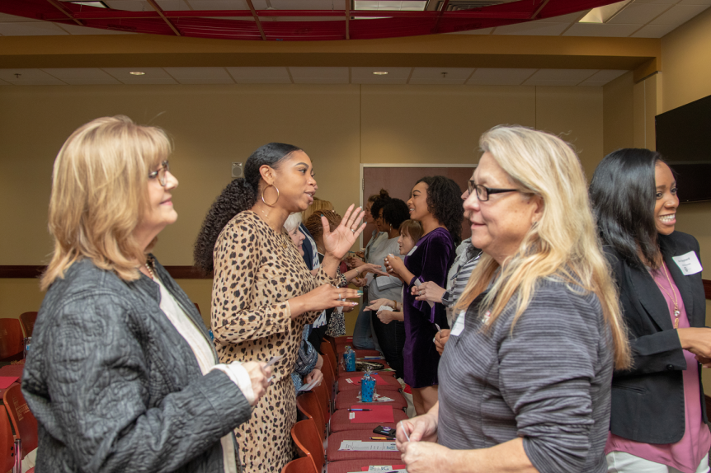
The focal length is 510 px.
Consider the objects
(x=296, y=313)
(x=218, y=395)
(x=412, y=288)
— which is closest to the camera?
(x=218, y=395)

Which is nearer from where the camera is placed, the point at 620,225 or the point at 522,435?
the point at 522,435

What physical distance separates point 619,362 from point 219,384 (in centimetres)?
84

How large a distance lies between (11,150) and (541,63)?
6.50 metres

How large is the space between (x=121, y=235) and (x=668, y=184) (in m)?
1.51

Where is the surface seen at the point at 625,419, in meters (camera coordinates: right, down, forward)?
(0.76, 0.52, 1.42)

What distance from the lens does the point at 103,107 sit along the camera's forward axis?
21.4ft

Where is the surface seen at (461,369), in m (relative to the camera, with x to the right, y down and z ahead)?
(0.21, 0.27, 1.01)

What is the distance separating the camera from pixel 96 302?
849 millimetres

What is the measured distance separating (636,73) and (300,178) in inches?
192

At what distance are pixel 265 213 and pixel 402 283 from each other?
239cm

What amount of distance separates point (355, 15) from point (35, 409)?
4.20 meters

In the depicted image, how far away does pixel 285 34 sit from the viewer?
471cm

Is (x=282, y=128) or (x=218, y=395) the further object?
(x=282, y=128)

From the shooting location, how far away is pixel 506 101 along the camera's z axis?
6.49 meters

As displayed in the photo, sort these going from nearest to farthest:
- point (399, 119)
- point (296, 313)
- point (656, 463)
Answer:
1. point (656, 463)
2. point (296, 313)
3. point (399, 119)

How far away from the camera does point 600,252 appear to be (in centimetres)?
109

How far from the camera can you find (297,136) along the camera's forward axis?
6531 mm

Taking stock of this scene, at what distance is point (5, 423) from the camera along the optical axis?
2265mm

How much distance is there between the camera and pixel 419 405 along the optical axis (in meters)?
3.20

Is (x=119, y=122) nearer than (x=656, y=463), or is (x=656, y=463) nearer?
(x=119, y=122)

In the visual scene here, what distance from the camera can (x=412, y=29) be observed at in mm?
4646

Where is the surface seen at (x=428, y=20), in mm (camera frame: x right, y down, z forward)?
(647, -1916, 4508)
